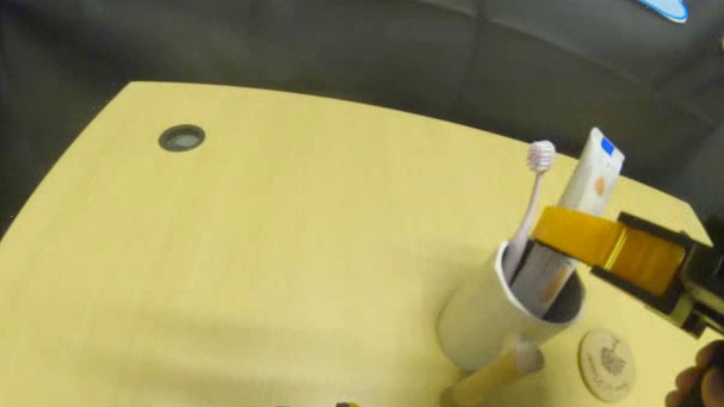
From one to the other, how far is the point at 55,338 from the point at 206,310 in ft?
0.506

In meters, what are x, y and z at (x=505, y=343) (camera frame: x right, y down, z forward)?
(0.118, 0.120, 0.270)

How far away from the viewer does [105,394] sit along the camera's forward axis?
22.3cm

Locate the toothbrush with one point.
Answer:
(533, 196)

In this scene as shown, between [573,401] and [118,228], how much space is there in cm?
53.8

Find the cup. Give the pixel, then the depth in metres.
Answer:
(499, 320), 0.274 metres

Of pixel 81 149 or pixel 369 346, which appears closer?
pixel 369 346

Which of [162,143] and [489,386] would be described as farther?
[162,143]

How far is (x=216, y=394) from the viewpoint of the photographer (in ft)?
0.831

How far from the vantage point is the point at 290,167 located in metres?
0.470

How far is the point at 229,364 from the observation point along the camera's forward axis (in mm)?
276

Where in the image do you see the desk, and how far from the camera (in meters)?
(210,290), 0.324 meters

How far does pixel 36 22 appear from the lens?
0.454 metres

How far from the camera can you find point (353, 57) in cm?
61.4

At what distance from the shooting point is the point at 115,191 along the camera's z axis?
0.382m

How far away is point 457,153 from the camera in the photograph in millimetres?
574

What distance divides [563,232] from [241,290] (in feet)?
0.913

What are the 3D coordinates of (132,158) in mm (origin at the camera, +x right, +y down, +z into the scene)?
(-291, -75, 428)

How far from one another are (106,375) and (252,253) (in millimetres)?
195

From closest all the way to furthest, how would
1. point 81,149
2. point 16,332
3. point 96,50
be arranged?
point 16,332 < point 81,149 < point 96,50
